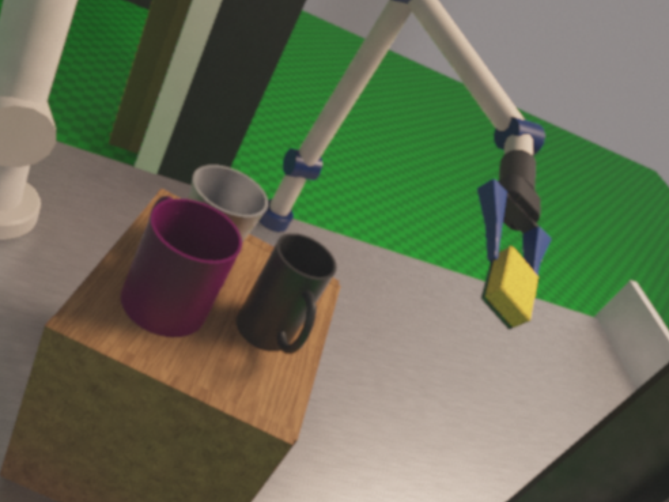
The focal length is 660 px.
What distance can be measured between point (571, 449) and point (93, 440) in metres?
0.522

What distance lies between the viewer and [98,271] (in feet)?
2.171

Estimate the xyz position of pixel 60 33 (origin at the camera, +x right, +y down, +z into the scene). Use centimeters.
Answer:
(-34.0, -27.0, 82.9)

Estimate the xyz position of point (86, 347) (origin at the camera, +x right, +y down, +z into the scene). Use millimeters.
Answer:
(-222, 87, 589)

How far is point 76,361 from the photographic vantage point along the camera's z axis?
0.601m

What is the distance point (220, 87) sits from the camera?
2211mm

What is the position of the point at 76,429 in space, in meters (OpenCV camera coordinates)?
(-0.256, 0.177, 0.653)

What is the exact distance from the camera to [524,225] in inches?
35.08

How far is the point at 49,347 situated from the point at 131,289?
0.088 meters

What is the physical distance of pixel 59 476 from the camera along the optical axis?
70.1 cm

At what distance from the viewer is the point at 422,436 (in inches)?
42.11

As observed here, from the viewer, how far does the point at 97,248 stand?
1047 mm

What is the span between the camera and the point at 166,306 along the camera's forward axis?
0.613m

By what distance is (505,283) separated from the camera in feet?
2.450
